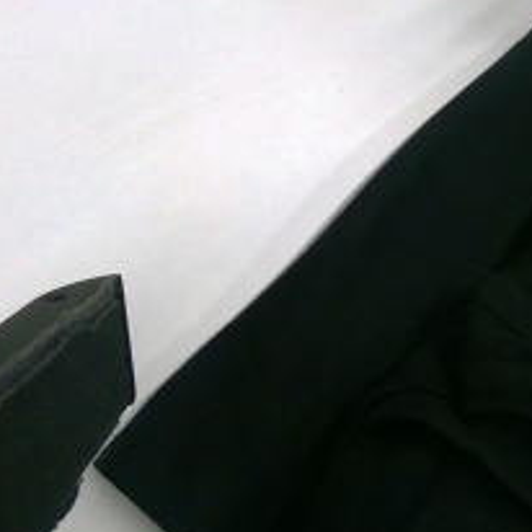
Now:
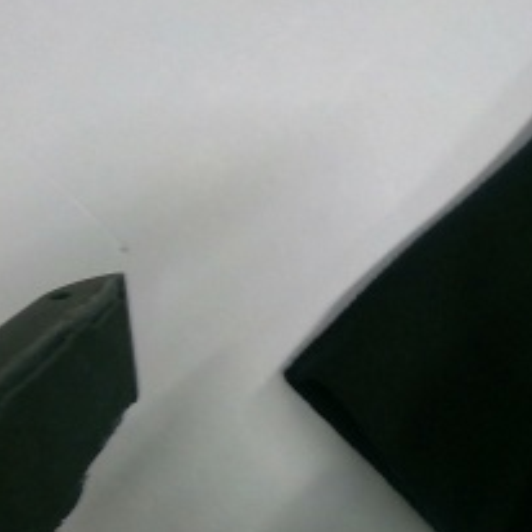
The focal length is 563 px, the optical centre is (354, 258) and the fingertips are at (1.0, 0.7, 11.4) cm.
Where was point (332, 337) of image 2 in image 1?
[125, 436]
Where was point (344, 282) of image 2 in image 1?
[145, 388]
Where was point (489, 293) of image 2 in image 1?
[258, 385]
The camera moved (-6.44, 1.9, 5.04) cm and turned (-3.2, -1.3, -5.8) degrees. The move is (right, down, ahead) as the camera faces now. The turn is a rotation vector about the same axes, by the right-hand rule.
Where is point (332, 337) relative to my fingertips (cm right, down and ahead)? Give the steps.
In image 1: (125, 436)
Lens distortion: small
Without the rotation = (125, 436) rotated by (3.2, 1.3, 5.8) degrees = (128, 378)
Parallax in x = 128 - 332 = -204 px
Pixels from centre = 128 - 354 = -226 px
Depth = (focal length × move right - pixels from centre × move ahead) / parallax = (563 × (-6.44) - (-226) × 5.04) / (-204) = (-3625.72 - (-1139.04)) / (-204) = -2486.68 / (-204) = 12.2 cm
Right of the camera = (x - centre x) × depth / focal length = (332 - 354) × 12.2 / 563 = -0.5 cm
Down from the camera = (y - centre y) × depth / focal length = (337 - 258) × 12.2 / 563 = 1.7 cm
Offset = (right, down, depth) - fingertips = (-0.5, 1.7, 12.2) - (1.0, 0.7, 11.4) = (-1.5, 1.0, 0.8) cm
Between the fingers? maybe
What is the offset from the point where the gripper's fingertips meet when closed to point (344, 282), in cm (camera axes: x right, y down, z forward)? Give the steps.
In image 1: (145, 388)
Lens distortion: small
Without the rotation = (145, 388) rotated by (3.2, 1.3, 5.8) degrees = (151, 334)
Parallax in x = 151 - 344 = -193 px
Pixels from centre = 151 - 354 = -203 px
Depth = (focal length × move right - pixels from centre × move ahead) / parallax = (563 × (-6.44) - (-203) × 5.04) / (-193) = (-3625.72 - (-1023.12)) / (-193) = -2602.6 / (-193) = 13.5 cm
Right of the camera = (x - centre x) × depth / focal length = (344 - 354) × 13.5 / 563 = -0.2 cm
Down from the camera = (y - centre y) × depth / focal length = (282 - 258) × 13.5 / 563 = 0.6 cm
Offset = (right, down, depth) - fingertips = (-0.2, 0.6, 13.5) - (1.0, 0.7, 11.4) = (-1.2, -0.1, 2.1) cm
Between the fingers? no
